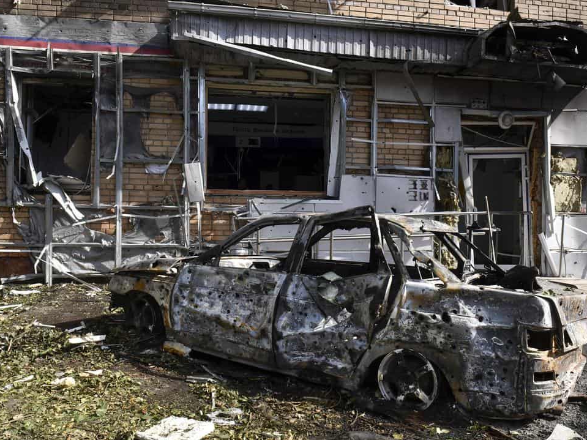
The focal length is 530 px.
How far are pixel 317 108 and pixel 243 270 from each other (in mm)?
5594

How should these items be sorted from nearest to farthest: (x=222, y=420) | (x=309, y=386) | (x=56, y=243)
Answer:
(x=222, y=420) → (x=309, y=386) → (x=56, y=243)

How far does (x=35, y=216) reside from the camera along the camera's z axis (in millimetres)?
8489

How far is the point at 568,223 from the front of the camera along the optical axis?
31.8ft

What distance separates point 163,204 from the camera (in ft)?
28.4

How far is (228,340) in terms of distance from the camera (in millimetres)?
4452

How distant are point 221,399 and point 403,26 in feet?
21.8

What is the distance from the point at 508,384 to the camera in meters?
3.33

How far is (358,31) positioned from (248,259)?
451 centimetres

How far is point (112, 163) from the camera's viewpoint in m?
8.53

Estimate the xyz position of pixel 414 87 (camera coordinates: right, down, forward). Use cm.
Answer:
(198, -217, 860)

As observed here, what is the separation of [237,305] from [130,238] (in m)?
4.72

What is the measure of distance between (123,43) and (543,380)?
7827 millimetres

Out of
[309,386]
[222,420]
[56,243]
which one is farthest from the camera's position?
[56,243]

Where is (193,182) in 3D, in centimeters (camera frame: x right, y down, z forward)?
(-161, -61, 849)

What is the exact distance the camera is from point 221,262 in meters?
5.54

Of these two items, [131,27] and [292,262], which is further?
[131,27]

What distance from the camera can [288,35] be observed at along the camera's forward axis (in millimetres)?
8147

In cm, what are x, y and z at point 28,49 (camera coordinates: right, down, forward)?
(-417, -268, 840)

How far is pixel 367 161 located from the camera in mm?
9166

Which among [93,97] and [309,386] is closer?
[309,386]

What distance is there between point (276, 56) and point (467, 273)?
5.27 metres

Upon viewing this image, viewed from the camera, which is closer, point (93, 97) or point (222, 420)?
point (222, 420)
